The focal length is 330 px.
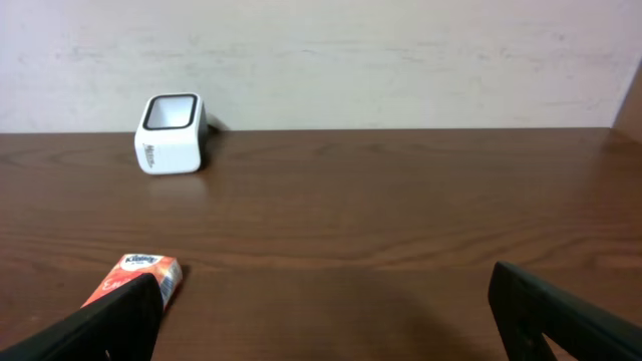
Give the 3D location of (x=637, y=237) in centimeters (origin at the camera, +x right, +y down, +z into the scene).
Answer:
(35.0, 6.4, 35.4)

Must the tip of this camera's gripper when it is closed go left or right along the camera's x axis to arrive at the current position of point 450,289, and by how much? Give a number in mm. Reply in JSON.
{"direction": "right", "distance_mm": 122}

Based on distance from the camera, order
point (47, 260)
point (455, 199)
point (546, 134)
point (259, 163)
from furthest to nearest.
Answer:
point (546, 134), point (259, 163), point (455, 199), point (47, 260)

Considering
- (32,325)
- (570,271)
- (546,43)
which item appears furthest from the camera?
(546,43)

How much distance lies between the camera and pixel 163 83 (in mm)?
579

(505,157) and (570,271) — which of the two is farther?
(505,157)

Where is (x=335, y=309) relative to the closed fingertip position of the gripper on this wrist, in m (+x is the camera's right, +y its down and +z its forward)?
(0.015, 0.078, 0.187)

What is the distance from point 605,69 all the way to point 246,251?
676mm

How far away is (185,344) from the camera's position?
0.256 meters

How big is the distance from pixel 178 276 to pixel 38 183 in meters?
0.337

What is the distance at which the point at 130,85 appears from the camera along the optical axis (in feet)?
1.906

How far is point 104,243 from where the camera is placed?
0.359m

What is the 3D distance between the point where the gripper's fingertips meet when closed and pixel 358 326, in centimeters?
19.7

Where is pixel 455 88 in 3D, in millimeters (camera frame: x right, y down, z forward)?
(248, -163, 584)

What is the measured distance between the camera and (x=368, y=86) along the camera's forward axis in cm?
58.1

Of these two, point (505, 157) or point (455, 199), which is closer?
point (455, 199)

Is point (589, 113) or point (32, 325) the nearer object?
point (32, 325)

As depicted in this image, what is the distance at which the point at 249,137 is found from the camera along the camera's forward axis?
59.5 centimetres

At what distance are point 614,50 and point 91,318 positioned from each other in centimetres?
77.4

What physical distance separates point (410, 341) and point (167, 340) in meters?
0.195

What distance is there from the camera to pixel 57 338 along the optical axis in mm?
61

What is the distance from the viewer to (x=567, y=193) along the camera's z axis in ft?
1.406

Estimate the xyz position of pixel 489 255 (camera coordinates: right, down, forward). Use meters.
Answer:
(0.176, 0.079, 0.334)

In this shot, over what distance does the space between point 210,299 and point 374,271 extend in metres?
0.156

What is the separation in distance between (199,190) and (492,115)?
1.753 feet

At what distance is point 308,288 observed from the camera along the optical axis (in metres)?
0.302

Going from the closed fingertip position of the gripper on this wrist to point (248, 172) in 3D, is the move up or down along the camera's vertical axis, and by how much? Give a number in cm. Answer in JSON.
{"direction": "up", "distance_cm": 4.4}
